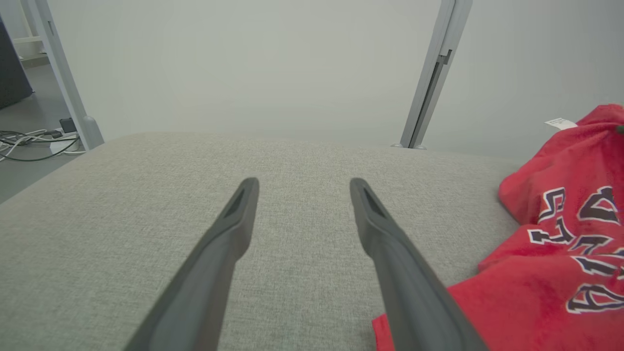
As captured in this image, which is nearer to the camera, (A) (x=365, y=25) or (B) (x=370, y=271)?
(B) (x=370, y=271)

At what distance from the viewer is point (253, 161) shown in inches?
12.92

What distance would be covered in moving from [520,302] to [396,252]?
0.434ft

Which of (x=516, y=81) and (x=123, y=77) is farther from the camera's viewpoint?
(x=123, y=77)

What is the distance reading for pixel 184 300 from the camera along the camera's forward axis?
55mm

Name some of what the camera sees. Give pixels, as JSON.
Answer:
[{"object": "garment", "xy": [561, 253]}]

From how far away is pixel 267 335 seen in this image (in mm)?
151

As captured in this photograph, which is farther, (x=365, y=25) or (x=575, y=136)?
(x=365, y=25)

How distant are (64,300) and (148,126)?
694 millimetres

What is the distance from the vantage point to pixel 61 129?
1.138 m

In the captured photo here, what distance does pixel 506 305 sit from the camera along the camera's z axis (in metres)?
0.138

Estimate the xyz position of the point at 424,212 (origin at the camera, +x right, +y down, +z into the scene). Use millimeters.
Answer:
(121, 45, 251)

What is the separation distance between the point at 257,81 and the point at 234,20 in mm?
147

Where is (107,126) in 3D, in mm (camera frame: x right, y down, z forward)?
(-649, -140, 740)

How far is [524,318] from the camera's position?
13.4 cm

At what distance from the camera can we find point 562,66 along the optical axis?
1.817 feet

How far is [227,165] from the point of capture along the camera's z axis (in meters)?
0.315

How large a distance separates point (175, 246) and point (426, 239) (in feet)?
0.734
